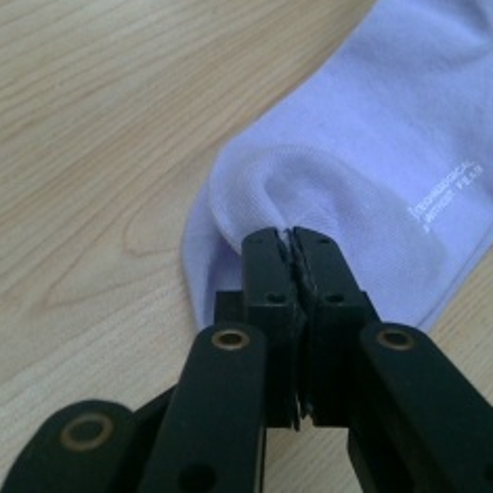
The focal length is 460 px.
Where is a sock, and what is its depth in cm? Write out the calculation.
Pixel: (458, 112)
Opposite edges: (318, 71), (489, 244)
Span in pixels = sqrt((489 - 318)**2 + (244 - 71)**2) = 243 px
Real span ~ 8.7 cm
Distance = focal length * real span / span in pixels = 460 * 8.7 / 243 = 16.5 cm
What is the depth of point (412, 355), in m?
0.066
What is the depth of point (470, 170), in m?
0.163
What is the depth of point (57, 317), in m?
0.131
